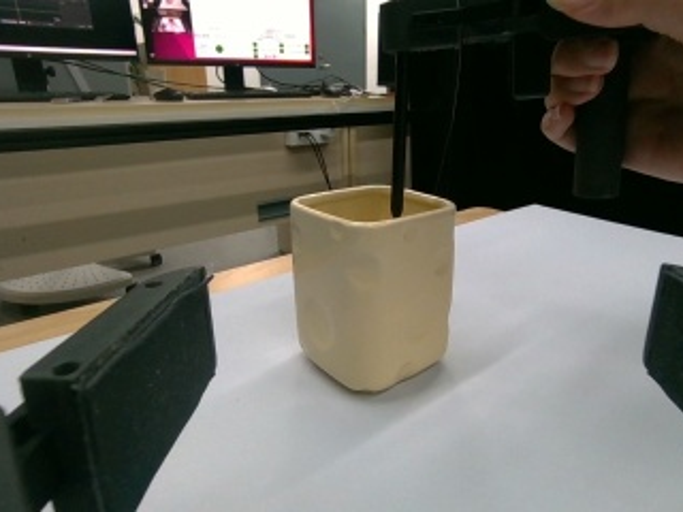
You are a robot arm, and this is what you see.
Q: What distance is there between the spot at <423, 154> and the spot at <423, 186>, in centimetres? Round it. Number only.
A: 11
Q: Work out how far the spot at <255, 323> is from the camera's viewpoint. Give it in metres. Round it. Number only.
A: 0.37
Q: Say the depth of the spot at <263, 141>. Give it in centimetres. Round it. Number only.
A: 150
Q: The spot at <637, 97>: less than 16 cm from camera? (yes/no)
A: no
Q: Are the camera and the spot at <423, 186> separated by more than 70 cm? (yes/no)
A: yes
